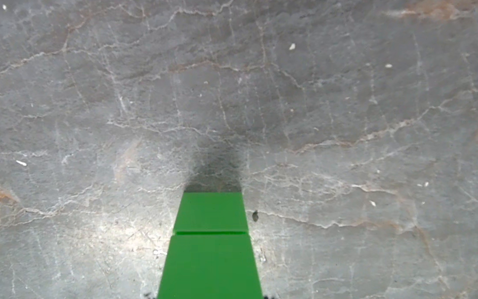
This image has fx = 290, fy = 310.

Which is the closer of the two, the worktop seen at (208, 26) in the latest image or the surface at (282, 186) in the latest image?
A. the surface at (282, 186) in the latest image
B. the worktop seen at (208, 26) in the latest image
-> B
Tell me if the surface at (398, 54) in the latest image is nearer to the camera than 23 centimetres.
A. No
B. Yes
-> B
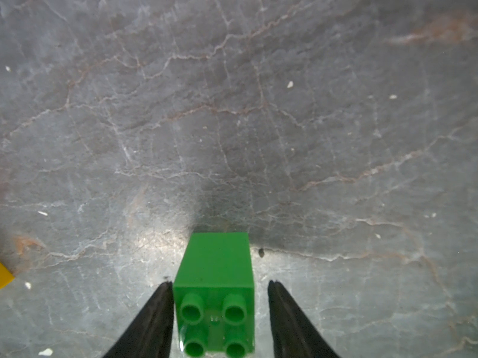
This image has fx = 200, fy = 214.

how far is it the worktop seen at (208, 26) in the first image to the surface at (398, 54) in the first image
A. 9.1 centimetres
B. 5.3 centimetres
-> A
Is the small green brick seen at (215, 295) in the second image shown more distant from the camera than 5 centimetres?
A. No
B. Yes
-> B
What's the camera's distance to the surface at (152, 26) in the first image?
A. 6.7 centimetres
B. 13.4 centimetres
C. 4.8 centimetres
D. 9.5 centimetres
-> B
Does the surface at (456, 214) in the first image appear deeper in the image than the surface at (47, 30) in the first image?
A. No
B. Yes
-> B
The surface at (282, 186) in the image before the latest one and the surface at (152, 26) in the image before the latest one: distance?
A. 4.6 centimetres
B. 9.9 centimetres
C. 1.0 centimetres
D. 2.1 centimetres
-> B
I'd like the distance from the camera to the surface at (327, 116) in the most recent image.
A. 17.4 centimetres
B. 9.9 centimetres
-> B
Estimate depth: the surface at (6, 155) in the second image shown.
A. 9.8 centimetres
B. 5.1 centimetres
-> A
